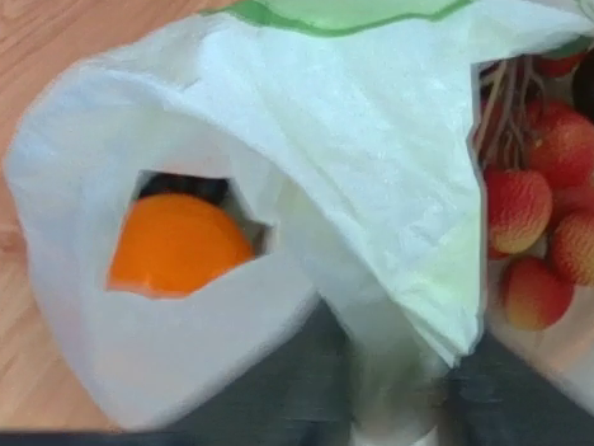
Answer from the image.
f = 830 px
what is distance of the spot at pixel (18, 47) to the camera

18.1 in.

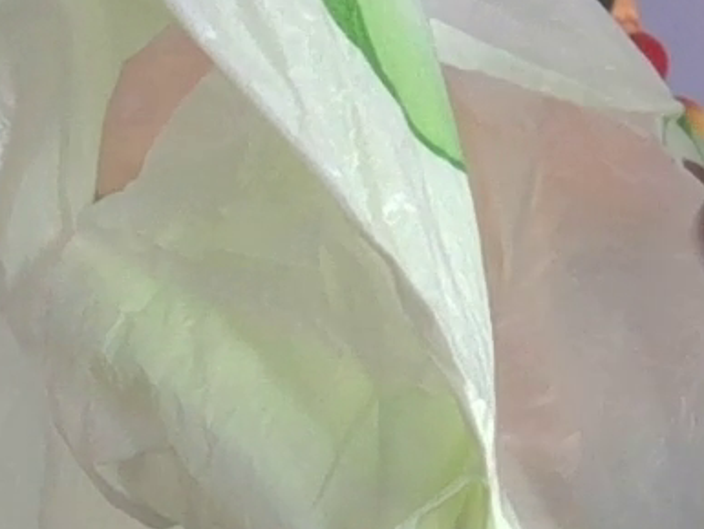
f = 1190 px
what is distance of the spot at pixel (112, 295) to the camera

4.3 in.

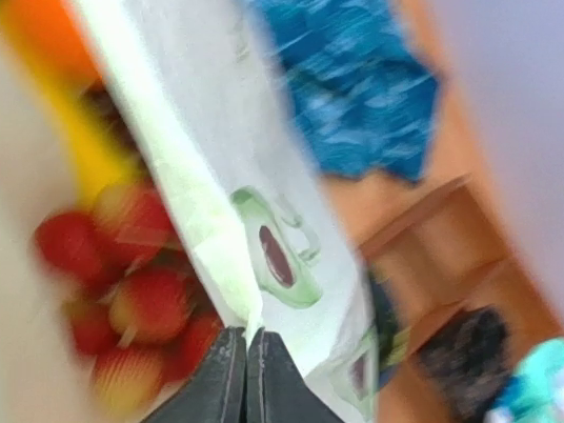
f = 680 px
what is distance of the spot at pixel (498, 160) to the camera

28.3 in.

